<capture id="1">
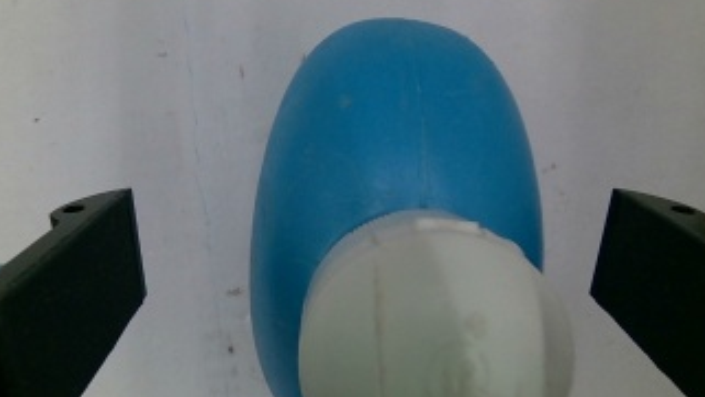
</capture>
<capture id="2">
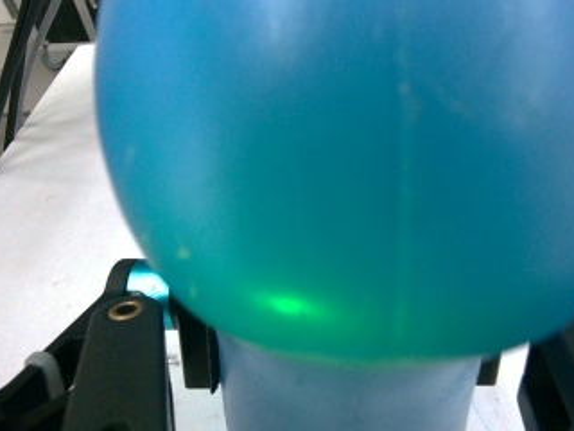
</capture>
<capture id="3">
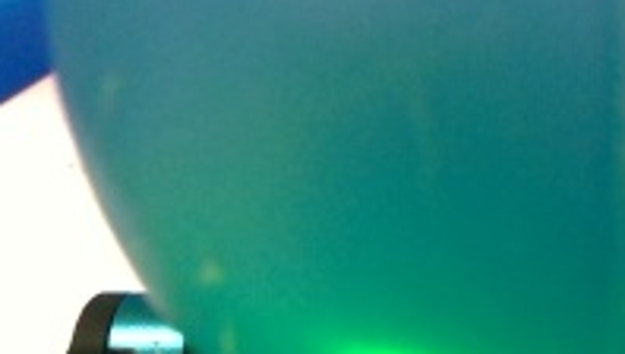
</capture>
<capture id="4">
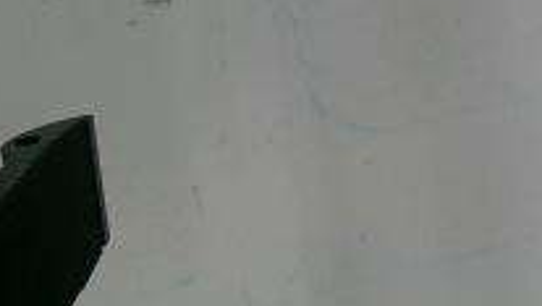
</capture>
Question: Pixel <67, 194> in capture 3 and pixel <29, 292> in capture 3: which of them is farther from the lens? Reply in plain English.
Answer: Pixel <67, 194> in capture 3, it's more distant.

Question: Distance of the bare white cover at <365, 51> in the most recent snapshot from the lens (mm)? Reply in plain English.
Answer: Depth: 275mm.

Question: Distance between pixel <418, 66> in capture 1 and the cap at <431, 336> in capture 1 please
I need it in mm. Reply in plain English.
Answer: approx 50mm

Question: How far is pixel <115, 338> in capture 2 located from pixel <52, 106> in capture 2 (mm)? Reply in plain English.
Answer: Straight line: 383mm.

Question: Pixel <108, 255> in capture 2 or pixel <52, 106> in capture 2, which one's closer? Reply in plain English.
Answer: That would be pixel <108, 255> in capture 2.

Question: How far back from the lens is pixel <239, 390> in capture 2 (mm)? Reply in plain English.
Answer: Roughly 81mm from the viewpoint.

